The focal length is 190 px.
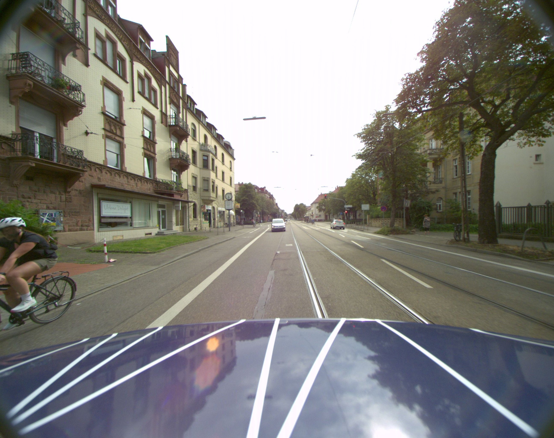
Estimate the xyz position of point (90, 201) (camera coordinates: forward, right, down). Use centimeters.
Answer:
(1194, -1148, -117)

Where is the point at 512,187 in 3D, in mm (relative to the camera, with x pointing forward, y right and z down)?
(19857, 23948, -3466)

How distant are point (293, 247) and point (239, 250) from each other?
10.6 ft

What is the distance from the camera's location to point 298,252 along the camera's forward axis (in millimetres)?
10184

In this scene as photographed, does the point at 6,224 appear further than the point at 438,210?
No

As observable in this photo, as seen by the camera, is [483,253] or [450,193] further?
[450,193]

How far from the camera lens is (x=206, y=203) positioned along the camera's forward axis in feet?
92.1

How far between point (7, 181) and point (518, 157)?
38190mm

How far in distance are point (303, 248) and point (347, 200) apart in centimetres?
3905

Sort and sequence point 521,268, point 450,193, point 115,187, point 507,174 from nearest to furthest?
point 521,268, point 115,187, point 507,174, point 450,193

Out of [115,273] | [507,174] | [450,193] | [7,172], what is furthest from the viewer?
[450,193]

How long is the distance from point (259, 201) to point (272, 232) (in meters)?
39.2

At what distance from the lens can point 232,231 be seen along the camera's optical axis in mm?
25891

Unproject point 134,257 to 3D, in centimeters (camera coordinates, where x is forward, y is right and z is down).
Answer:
(866, -640, 161)

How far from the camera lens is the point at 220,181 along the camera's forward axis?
34777 mm

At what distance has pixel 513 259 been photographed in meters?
7.92

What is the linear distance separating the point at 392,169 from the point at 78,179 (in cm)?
2214

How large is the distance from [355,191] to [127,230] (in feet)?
144

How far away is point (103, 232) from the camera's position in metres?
12.7

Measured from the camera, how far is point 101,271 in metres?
6.40

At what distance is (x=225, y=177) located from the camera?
37.5 m

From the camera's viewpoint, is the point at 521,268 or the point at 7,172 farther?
the point at 7,172

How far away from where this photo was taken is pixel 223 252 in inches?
409
